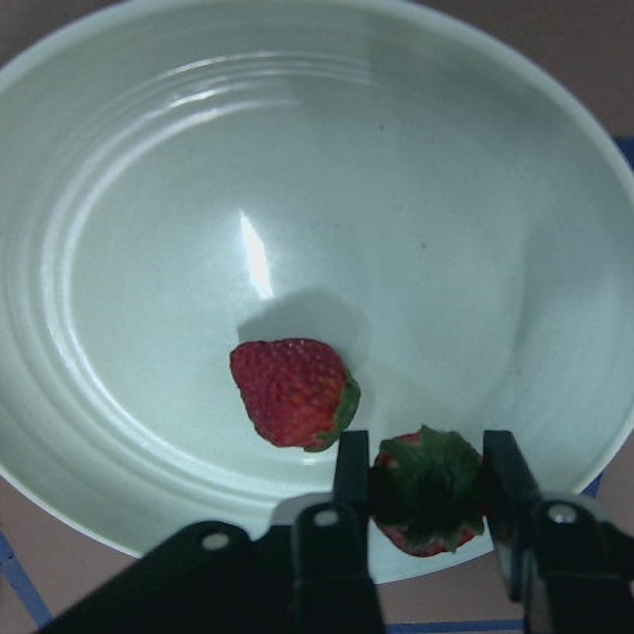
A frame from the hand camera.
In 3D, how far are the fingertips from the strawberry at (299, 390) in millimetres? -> 41 millimeters
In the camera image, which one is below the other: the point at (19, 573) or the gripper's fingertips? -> the point at (19, 573)
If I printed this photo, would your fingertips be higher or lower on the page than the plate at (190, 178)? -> lower
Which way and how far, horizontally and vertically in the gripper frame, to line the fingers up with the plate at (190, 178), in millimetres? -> 60 millimeters left, 72 millimeters up
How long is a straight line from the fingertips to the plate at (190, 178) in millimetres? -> 94 millimeters
